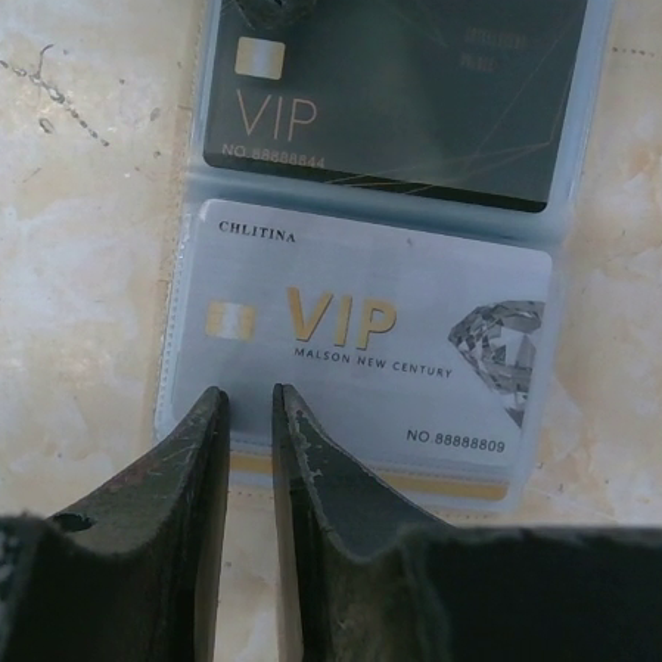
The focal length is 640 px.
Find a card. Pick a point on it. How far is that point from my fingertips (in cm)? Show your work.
Where the fingertips would meet: at (250, 400), depth ≈ 14.9 cm
Card: at (403, 98), depth ≈ 15.1 cm
Ahead = object depth − fingertip depth = 15.1 − 14.9 = 0.2 cm
Right of the fingertips ≈ 3.6 cm
Down from the fingertips ≈ -7.2 cm
Total distance = √(ahead² + right² + down²) = √(0.2² + 3.6² + (-7.2)²) = 8.1 cm
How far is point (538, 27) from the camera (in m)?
0.150
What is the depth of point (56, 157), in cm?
16.0
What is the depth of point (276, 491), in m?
0.160
